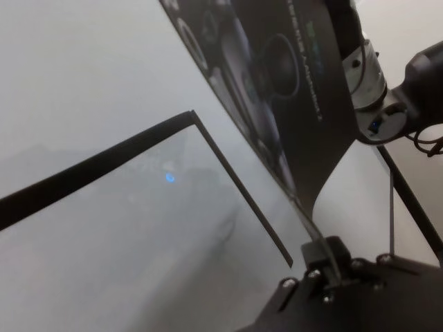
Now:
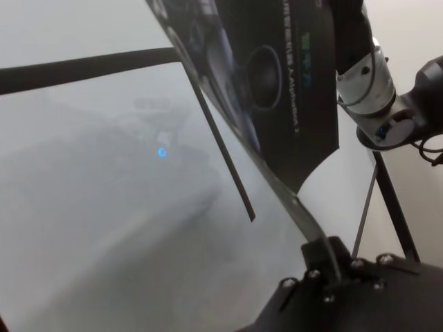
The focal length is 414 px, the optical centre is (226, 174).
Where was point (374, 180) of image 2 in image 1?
[393, 189]
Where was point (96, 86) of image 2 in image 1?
[124, 171]
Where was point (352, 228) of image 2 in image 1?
[384, 243]
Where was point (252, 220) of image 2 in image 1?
[290, 265]
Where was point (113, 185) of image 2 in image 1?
[156, 266]
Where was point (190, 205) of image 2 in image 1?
[230, 266]
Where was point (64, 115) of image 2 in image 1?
[101, 208]
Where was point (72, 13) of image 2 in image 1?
[90, 105]
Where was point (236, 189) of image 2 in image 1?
[269, 237]
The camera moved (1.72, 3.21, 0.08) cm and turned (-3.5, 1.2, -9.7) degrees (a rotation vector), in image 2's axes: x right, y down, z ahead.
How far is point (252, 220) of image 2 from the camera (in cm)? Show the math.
Match in image 1: (290, 265)
Lens distortion: small
Without the rotation = (290, 265) rotated by (3.5, -1.2, 9.7) degrees = (267, 247)
Shift in y = 247 − 220 = 27 px
Pixels from centre = 247 − 174 = 73 px
Depth = (focal length × move down − pixels from centre × move ahead) ÷ shift = (414 × 3.21 − 73 × 0.08) ÷ 27 = (1328.94 − 5.84) ÷ 27 = 1323.1 ÷ 27 = 49.0 cm
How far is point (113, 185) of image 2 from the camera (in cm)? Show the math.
Match in image 1: (156, 266)
Lens distortion: small
Without the rotation = (156, 266) rotated by (3.5, -1.2, 9.7) degrees = (136, 227)
Shift in y = 227 − 185 = 42 px
Pixels from centre = 227 − 174 = 53 px
Depth = (focal length × move down − pixels from centre × move ahead) ÷ shift = (414 × 3.21 − 53 × 0.08) ÷ 42 = (1328.94 − 4.24) ÷ 42 = 1324.7 ÷ 42 = 31.5 cm
